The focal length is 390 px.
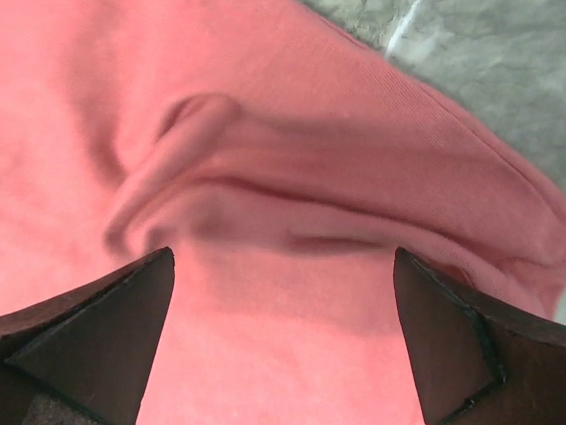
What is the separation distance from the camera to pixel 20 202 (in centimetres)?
16.1

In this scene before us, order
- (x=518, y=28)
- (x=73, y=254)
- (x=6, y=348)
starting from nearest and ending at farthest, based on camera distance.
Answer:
(x=6, y=348) < (x=518, y=28) < (x=73, y=254)

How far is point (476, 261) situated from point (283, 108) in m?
0.095

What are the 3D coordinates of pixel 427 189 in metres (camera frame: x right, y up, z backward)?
(0.053, 0.008, -0.141)

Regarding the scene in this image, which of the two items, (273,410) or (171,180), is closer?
(171,180)

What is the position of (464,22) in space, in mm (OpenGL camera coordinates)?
(58, 60, -121)

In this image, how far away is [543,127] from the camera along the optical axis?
0.443 ft

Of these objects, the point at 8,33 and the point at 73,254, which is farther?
the point at 73,254

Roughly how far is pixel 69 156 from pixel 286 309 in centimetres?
10.8

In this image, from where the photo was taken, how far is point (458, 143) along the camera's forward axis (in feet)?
0.437

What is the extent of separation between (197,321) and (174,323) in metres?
0.011

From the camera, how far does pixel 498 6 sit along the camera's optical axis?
0.118 meters

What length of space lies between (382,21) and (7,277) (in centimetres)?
19.0

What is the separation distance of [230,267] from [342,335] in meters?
0.062

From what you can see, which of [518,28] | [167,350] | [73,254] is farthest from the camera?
[167,350]

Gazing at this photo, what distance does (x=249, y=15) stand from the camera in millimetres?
122

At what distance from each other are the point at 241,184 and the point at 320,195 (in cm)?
3.1

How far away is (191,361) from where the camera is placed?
0.199 meters

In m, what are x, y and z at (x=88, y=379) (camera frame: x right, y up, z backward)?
(-0.045, -0.038, -0.091)

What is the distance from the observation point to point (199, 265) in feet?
0.550

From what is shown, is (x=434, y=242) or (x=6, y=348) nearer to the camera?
(x=6, y=348)

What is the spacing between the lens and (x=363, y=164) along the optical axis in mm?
144

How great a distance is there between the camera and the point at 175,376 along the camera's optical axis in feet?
0.669
